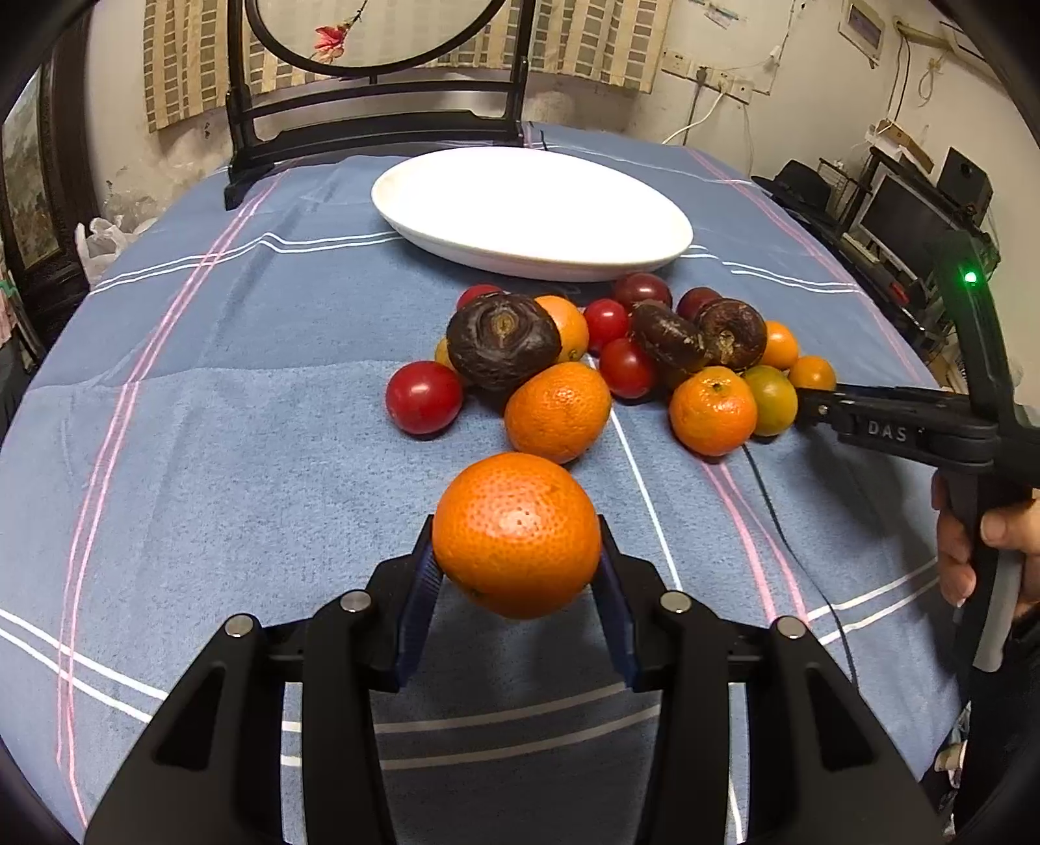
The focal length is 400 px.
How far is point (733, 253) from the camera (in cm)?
33.4
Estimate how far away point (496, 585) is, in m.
0.089
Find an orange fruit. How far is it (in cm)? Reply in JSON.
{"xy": [514, 526], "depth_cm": 8.8}
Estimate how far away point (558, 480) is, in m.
0.097
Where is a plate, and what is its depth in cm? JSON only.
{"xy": [521, 212], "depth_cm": 30.4}
